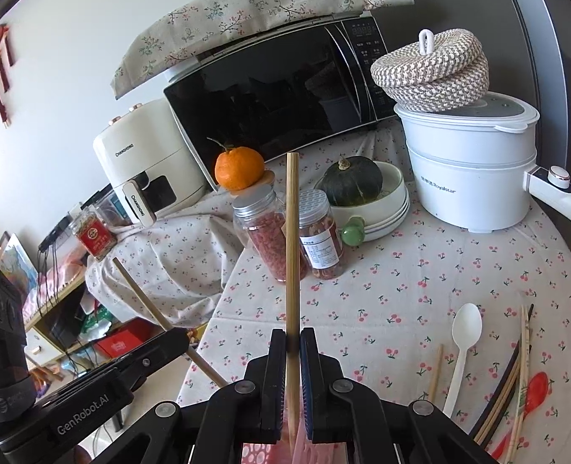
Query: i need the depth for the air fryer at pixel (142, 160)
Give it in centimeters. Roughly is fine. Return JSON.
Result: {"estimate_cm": 52}
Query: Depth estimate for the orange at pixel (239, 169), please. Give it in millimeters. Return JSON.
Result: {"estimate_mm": 394}
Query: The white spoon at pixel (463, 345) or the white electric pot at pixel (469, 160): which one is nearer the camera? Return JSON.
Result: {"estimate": "white spoon"}
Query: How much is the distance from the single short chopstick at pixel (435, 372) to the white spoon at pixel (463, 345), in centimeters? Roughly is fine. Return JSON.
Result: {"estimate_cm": 4}
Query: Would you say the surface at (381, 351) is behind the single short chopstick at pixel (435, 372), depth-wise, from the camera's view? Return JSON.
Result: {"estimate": true}
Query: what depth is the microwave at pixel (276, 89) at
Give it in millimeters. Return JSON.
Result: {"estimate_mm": 450}
